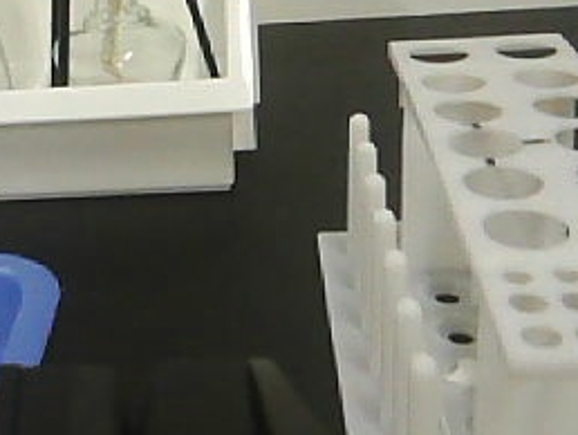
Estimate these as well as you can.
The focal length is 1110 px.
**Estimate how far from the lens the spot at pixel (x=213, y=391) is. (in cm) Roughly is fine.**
I'd estimate 11cm.

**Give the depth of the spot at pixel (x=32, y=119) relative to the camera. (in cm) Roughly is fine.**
Looks like 51cm.

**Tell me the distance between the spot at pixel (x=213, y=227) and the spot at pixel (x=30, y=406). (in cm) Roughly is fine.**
Around 42cm, point to point.

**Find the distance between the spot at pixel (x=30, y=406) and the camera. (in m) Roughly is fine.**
About 0.10m from the camera.

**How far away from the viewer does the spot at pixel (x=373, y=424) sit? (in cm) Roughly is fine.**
Roughly 39cm from the viewpoint.

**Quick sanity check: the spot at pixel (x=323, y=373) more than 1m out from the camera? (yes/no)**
No

